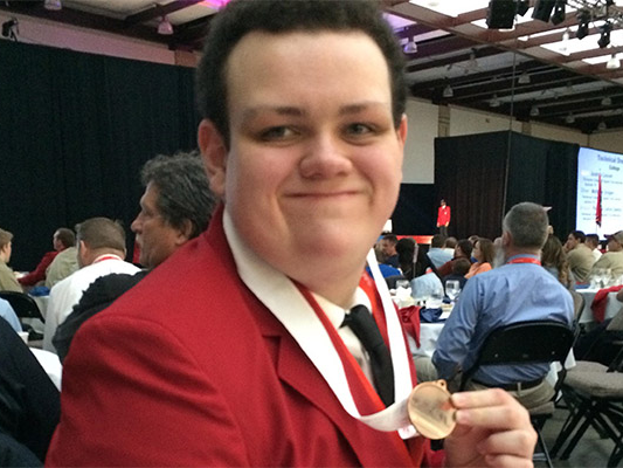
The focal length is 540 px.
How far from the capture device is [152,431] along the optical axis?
0.57 m

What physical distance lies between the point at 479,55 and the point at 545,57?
132cm

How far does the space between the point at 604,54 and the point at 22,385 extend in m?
11.1

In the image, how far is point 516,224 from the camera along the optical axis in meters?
2.99

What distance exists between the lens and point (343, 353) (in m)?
0.77

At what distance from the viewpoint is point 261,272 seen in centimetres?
73

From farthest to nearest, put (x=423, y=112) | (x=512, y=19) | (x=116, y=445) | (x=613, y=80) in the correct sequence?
1. (x=423, y=112)
2. (x=613, y=80)
3. (x=512, y=19)
4. (x=116, y=445)

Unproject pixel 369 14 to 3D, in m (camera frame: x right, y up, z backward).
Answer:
(0.08, 0.31, -0.77)

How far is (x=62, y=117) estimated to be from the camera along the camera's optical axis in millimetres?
7781

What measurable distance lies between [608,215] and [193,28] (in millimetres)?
10668

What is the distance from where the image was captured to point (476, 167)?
13.2m

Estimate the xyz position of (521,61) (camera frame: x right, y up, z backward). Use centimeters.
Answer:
(461, 377, -1175)

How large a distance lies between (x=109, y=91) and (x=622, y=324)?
7341 millimetres

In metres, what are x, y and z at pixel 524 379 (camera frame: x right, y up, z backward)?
(1.11, -0.76, -2.81)

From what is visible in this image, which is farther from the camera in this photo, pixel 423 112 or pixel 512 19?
pixel 423 112

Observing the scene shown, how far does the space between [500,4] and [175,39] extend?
585 centimetres

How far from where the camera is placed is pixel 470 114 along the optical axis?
15429 millimetres

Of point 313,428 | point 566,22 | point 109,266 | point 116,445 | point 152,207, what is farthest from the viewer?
point 566,22

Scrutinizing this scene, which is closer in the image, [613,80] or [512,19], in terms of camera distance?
[512,19]

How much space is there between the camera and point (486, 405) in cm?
76

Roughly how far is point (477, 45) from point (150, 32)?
19.8 feet

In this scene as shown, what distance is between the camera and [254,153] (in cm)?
69

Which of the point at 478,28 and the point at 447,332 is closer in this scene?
the point at 447,332
